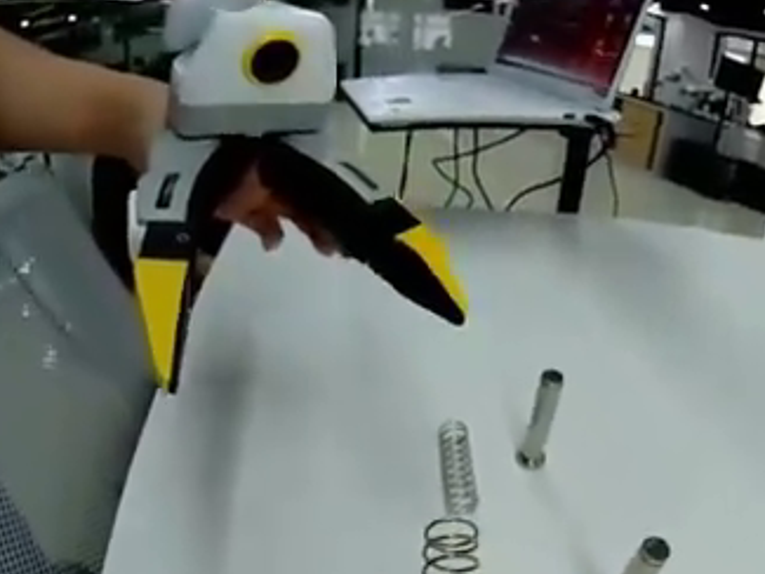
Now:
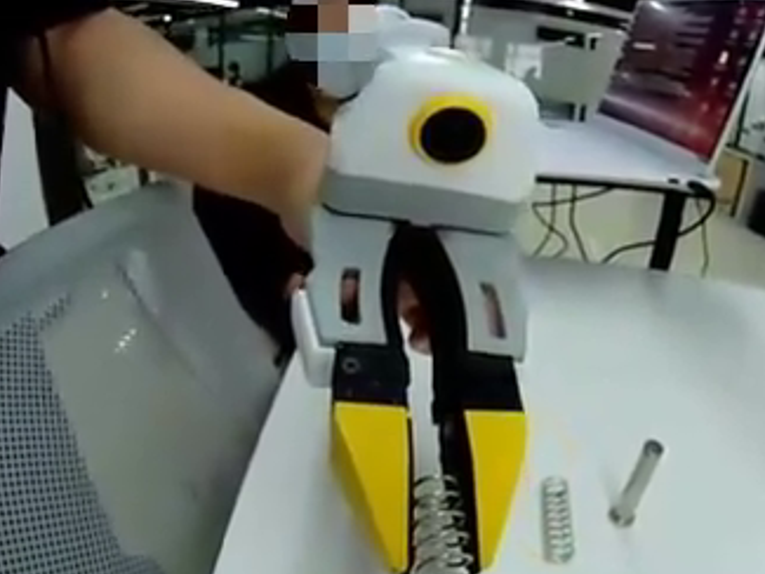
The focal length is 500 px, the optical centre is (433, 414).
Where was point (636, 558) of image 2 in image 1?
[551, 501]
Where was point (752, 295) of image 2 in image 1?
[668, 231]
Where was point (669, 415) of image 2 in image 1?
[580, 351]
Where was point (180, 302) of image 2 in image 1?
[55, 286]
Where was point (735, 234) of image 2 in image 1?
[653, 184]
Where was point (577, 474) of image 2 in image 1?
[477, 417]
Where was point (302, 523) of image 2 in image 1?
[188, 499]
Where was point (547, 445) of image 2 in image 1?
[445, 392]
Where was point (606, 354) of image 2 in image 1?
[508, 296]
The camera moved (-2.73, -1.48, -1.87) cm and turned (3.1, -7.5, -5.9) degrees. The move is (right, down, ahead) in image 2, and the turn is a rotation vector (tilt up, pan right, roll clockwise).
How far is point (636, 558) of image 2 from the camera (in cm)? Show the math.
Same point in image 1: (551, 501)
Lens distortion: too large to triangulate
Estimated depth ≈ 25.5 cm
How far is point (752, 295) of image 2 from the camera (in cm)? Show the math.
Same point in image 1: (668, 231)
Lens distortion: too large to triangulate
Estimated depth ≈ 59.6 cm
